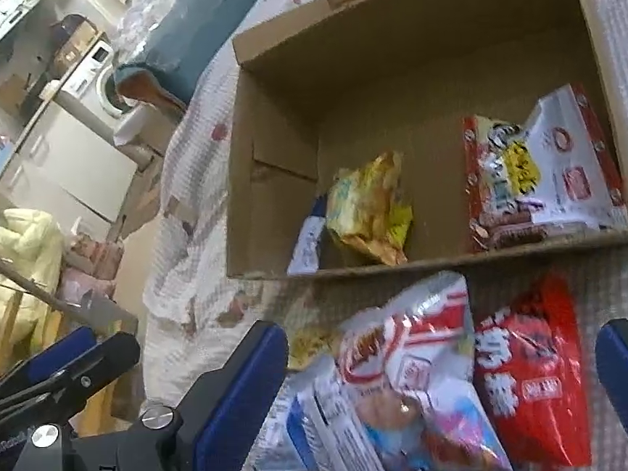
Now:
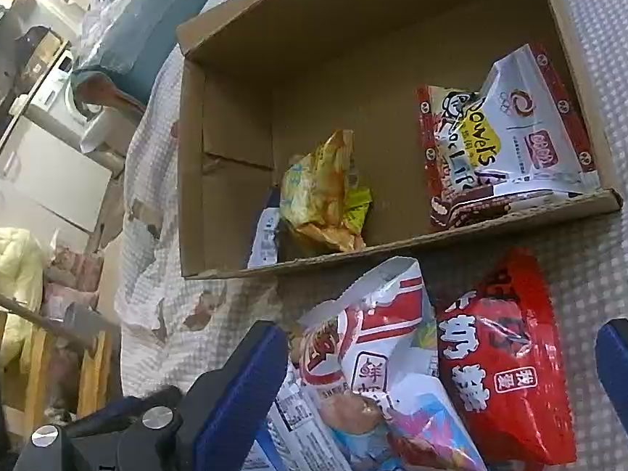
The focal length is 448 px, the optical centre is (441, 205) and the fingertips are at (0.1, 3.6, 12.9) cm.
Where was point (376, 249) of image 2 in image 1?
[421, 264]
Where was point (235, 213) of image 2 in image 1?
[280, 220]
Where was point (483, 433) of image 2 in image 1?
[510, 435]
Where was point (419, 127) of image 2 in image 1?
[464, 153]
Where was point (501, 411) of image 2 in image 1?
[527, 416]
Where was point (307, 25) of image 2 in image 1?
[362, 47]
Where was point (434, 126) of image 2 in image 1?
[479, 154]
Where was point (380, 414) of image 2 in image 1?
[418, 413]
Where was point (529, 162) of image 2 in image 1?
[564, 195]
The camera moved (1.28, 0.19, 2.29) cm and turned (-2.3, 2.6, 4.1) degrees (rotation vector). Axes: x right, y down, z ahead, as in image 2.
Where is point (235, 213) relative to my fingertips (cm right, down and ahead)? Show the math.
Match in image 1: (280, 220)
Lens distortion: too large to triangulate
Estimated depth ≈ 33.1 cm
Right of the camera ≈ -16.4 cm
Down from the camera ≈ 0.7 cm
Offset = (right, down, depth) − fingertips = (-16.4, 0.7, 33.1) − (0.1, 3.6, 12.9) = (-16.5, -2.9, 20.2) cm
Would closing now pinch that exact spot? no
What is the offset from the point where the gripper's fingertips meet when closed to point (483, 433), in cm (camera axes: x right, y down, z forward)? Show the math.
Match in image 1: (510, 435)
Lens distortion: too large to triangulate
Estimated depth ≈ 17.3 cm
Right of the camera ≈ 1.8 cm
Down from the camera ≈ 9.7 cm
Offset = (right, down, depth) − fingertips = (1.8, 9.7, 17.3) − (0.1, 3.6, 12.9) = (1.7, 6.1, 4.4) cm
Would closing now pinch that exact spot? no
